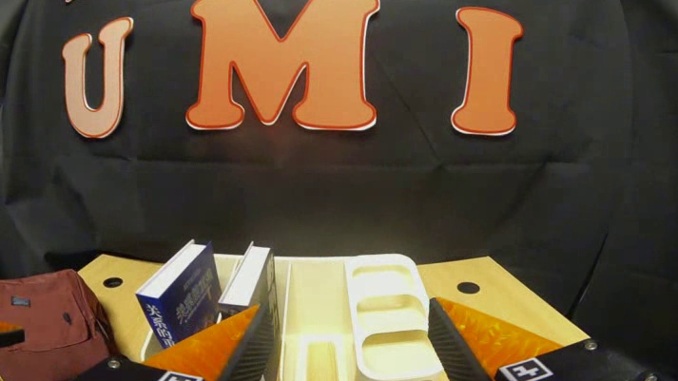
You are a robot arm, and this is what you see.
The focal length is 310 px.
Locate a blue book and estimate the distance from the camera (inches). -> <181, 306>, 10.7 inches
